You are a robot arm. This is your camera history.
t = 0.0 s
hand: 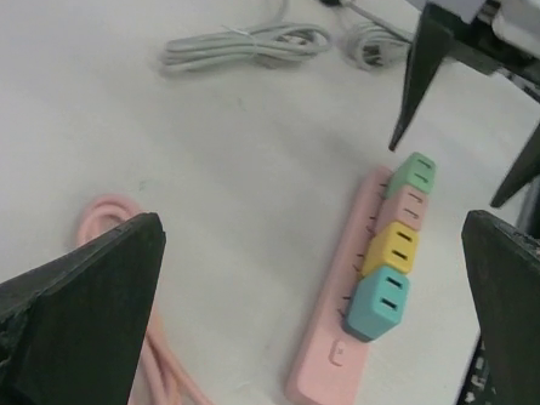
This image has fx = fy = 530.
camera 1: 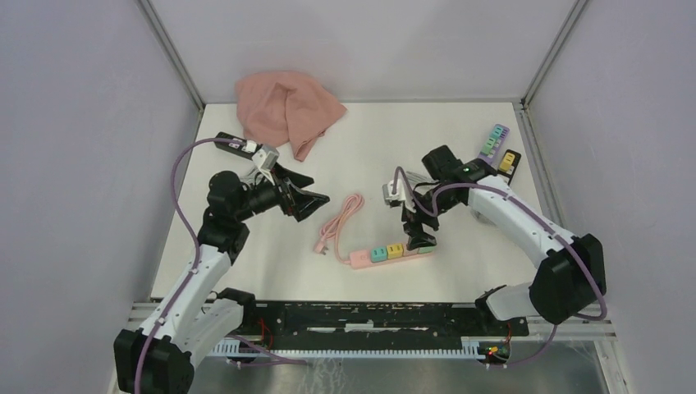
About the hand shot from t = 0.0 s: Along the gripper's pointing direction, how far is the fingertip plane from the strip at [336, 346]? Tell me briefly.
5.1 centimeters.
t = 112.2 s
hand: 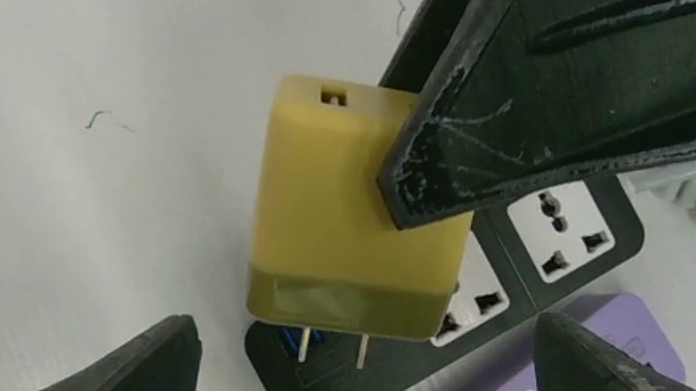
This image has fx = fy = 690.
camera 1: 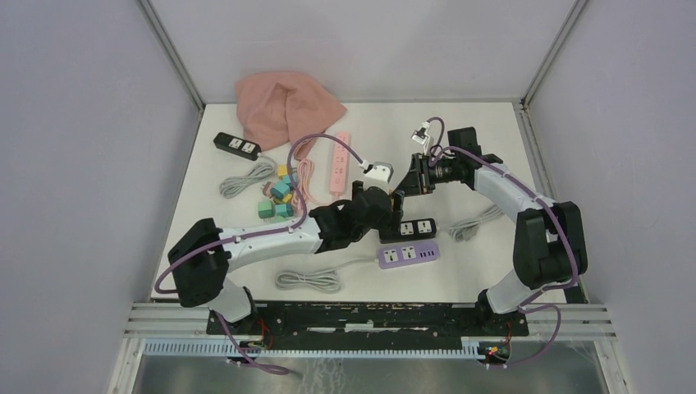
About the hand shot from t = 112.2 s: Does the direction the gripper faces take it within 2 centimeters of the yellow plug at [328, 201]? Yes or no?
No.
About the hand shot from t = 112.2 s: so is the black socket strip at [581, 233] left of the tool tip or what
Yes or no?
No.
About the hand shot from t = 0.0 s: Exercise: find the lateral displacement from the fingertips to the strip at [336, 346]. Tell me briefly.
For the strip at [336, 346]: 1.5 centimeters right.
